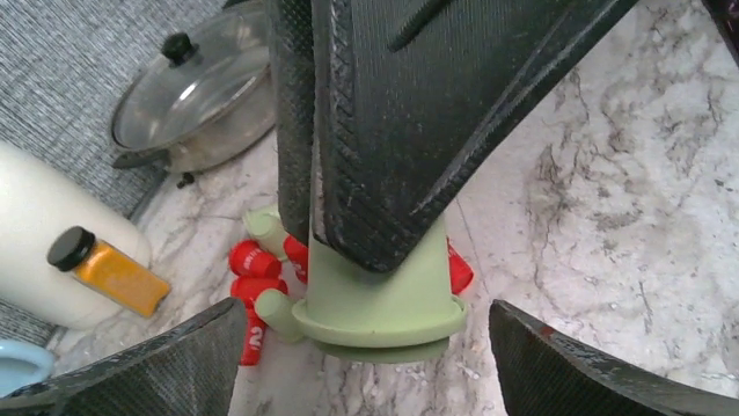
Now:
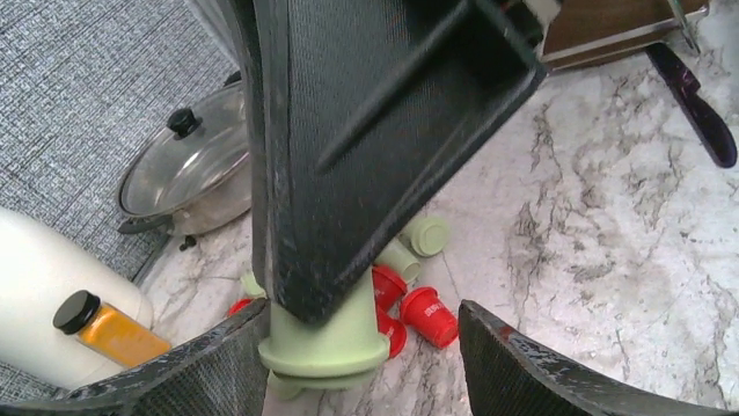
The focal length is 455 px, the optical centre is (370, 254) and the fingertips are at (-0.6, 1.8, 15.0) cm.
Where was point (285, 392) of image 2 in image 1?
[289, 336]
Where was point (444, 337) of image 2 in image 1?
[456, 285]
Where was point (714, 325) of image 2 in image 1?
out of view
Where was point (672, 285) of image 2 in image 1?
[703, 236]
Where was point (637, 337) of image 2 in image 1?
[662, 290]
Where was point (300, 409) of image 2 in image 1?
[305, 353]
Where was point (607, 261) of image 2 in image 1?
[634, 209]
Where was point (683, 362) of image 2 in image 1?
[710, 316]
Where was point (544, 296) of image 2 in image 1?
[565, 244]
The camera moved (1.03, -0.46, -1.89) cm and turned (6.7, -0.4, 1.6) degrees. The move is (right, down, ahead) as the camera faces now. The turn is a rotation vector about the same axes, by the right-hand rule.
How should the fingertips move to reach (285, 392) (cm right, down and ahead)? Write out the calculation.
In image 1: (289, 336)
Lens distortion: small
Corrected for the turn = (289, 336) rotated by (-6.7, 0.4, -1.6) degrees = (293, 395)
Disparity in x = 293 - 285 = 8 px, too small to triangulate
Depth by eye: about 38.7 cm
Right of the camera = (x - centre x) * depth / focal length = (285 - 370) * 38.7 / 455 = -7.2 cm
Down from the camera = (y - centre y) * depth / focal length = (392 - 254) * 38.7 / 455 = 11.7 cm
From the fingertips = (right, down, depth) - fingertips = (-7.2, 11.7, 38.7) - (-0.6, 1.8, 15.0) = (-6.6, 9.9, 23.7) cm
Between the fingers? no
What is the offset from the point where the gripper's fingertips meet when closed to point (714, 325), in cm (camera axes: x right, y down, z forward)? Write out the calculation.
In image 1: out of view, so can't triangulate
Depth by eye: about 28.1 cm
Right of the camera: about 21.5 cm
Down from the camera: about 4.4 cm
From the fingertips = (right, down, depth) - fingertips = (21.5, 4.4, 28.1) - (-0.6, 1.8, 15.0) = (22.1, 2.6, 13.1) cm
Between the fingers? no
